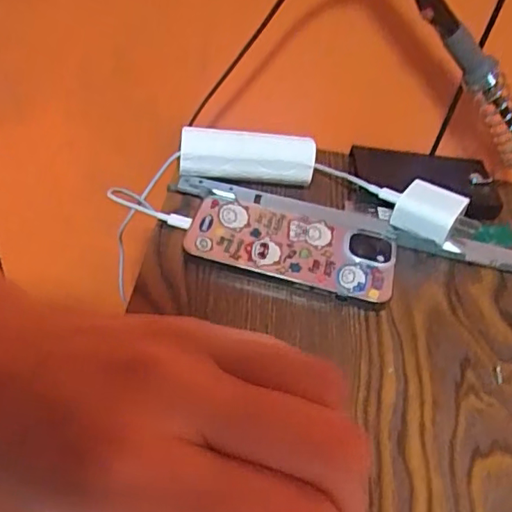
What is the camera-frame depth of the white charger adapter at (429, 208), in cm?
40.4
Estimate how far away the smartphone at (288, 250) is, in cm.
38.1
